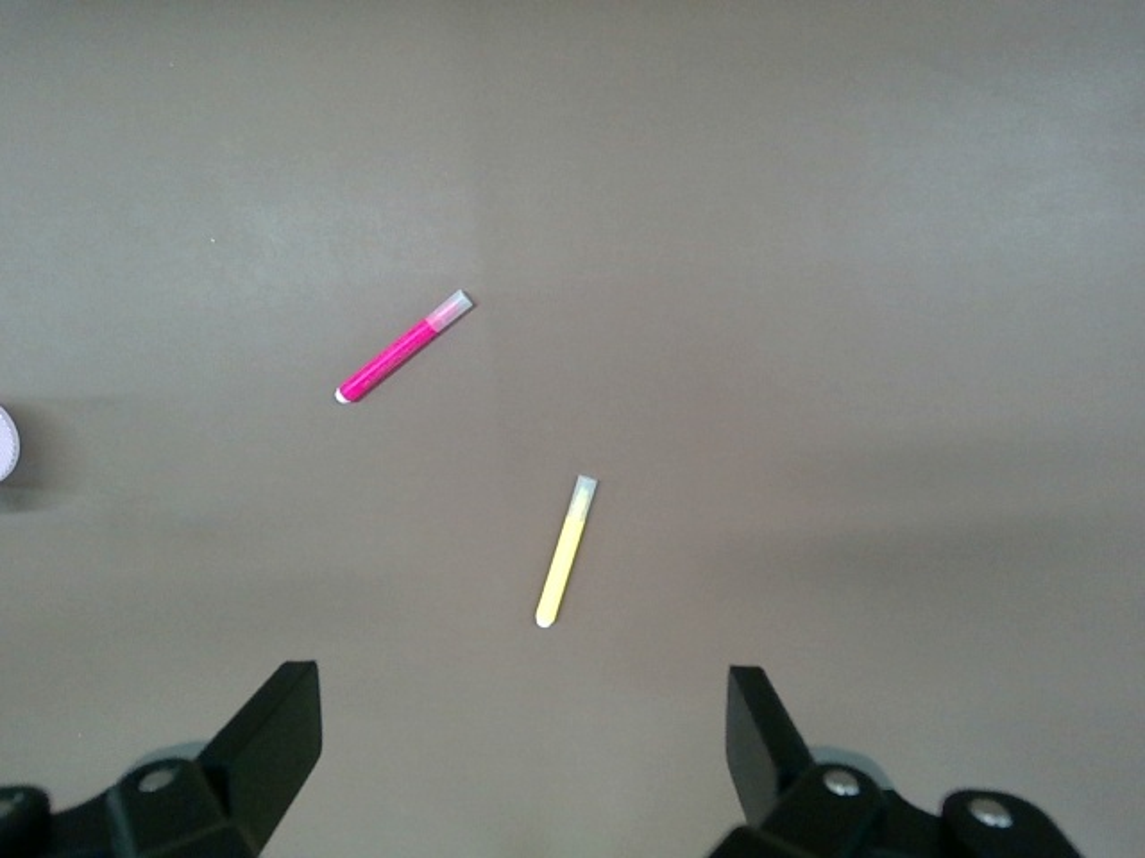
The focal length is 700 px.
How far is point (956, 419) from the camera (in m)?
0.542
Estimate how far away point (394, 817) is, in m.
0.624
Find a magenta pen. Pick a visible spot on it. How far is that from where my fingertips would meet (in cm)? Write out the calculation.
Where the fingertips would meet: at (531, 683), depth ≈ 16.4 cm
Magenta pen: at (458, 302), depth ≈ 54.6 cm
Ahead = object depth - fingertip depth = 54.6 - 16.4 = 38.2 cm
Right of the fingertips ≈ -8.2 cm
Down from the fingertips ≈ -16.1 cm
Straight-line distance = sqrt(ahead^2 + right^2 + down^2) = sqrt(38.2^2 + (-8.2)^2 + (-16.1)^2) = 42.3 cm
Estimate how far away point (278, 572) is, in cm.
59.3
